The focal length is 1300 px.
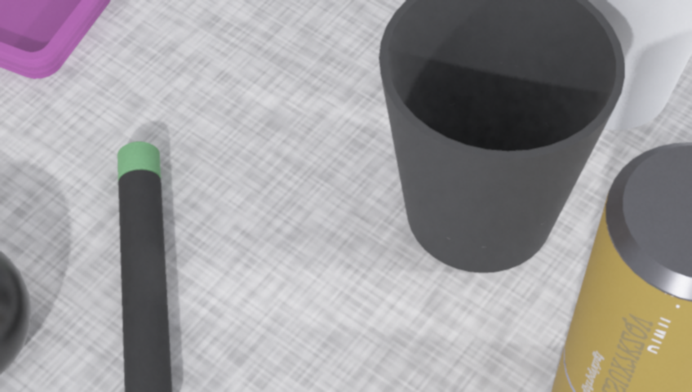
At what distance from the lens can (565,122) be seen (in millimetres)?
491

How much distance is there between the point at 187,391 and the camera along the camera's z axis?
475 millimetres

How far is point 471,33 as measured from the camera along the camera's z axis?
0.48 metres

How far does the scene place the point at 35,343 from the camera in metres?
0.49

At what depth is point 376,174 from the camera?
52.9 centimetres

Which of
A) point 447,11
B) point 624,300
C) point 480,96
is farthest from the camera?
point 480,96

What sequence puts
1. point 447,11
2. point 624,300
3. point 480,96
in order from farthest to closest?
1. point 480,96
2. point 447,11
3. point 624,300

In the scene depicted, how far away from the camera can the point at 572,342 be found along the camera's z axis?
1.371ft

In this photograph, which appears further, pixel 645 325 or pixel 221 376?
pixel 221 376

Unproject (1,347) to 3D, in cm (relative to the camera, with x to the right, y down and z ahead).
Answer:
(-11.8, 5.2, 44.8)

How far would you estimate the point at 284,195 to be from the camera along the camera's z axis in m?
0.52

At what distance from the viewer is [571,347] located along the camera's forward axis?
0.42m

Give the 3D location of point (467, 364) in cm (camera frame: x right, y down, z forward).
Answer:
(4.5, 6.2, 48.1)

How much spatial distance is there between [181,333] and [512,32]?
167 millimetres

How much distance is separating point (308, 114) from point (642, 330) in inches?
8.51

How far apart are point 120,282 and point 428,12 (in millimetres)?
156

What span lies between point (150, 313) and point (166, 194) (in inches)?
2.58

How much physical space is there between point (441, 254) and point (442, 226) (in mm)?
25

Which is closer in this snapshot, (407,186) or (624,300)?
(624,300)

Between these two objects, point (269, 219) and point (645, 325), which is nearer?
point (645, 325)

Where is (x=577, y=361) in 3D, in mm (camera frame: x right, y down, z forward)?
(74, 53, 415)

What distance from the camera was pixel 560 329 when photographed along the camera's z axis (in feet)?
1.60

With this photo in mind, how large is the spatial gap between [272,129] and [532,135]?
10.8 cm
